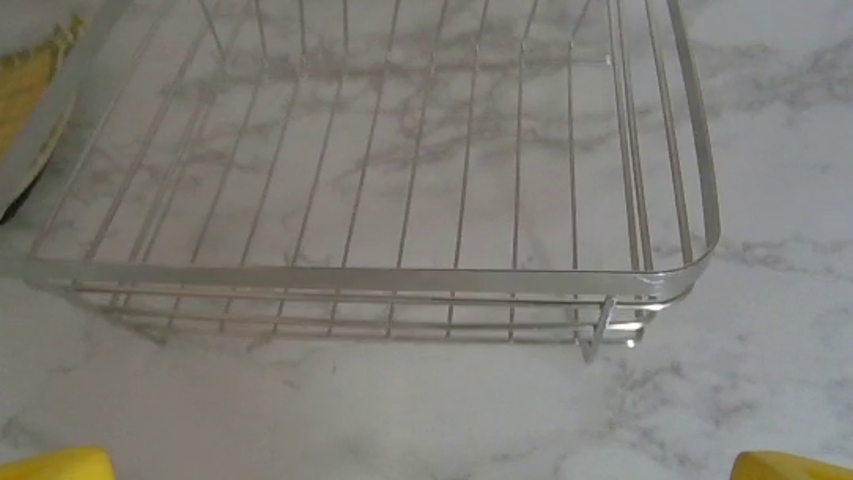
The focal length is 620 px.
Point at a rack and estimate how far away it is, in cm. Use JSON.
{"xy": [394, 107], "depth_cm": 43.4}
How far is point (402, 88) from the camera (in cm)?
44.3
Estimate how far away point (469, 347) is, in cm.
31.9
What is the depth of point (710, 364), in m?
0.293
